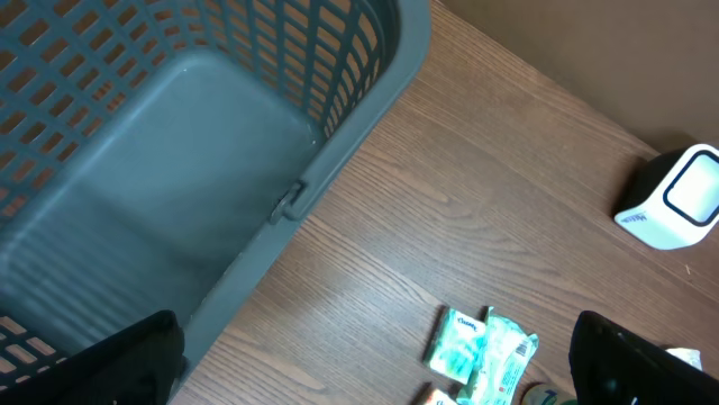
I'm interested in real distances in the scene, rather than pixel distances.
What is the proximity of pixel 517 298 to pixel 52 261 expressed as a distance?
1.846 ft

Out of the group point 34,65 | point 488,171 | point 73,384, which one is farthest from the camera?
point 488,171

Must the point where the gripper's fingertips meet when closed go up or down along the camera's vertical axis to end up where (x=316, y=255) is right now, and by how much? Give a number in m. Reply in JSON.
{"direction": "down", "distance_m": 0.032}

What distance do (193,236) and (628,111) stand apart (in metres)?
0.621

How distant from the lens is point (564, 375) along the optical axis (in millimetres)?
84

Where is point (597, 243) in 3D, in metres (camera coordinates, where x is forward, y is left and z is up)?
(0.513, -0.334, -0.057)

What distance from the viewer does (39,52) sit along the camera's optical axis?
28.8cm

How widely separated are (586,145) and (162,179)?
58.7 centimetres

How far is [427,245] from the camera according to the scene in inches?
18.90

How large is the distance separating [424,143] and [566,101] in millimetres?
240

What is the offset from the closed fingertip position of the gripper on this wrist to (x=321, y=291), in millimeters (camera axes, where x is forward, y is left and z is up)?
(357, 48, -76)

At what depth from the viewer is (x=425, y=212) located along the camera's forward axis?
0.488m

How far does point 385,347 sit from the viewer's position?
17.70 inches

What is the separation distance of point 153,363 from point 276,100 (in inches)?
16.67

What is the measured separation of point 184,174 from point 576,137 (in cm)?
54.8

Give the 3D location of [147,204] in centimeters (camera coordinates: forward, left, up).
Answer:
(43.0, 25.3, -0.1)

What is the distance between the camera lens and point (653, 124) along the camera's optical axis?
52.2cm

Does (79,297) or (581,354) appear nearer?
(581,354)

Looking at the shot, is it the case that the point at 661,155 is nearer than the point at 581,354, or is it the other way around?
the point at 581,354

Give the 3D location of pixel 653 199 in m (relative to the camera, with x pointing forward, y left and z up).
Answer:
(0.467, -0.378, 0.005)

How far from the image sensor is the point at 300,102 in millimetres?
450

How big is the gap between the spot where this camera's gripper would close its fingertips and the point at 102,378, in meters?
0.055

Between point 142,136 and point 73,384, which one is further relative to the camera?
point 142,136

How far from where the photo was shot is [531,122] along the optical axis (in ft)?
1.755

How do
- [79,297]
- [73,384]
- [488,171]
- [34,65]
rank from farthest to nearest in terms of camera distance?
[488,171] → [79,297] → [34,65] → [73,384]

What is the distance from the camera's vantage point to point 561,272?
0.497 meters

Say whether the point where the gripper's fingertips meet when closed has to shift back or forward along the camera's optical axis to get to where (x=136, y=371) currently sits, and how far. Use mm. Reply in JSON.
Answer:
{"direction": "back", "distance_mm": 17}
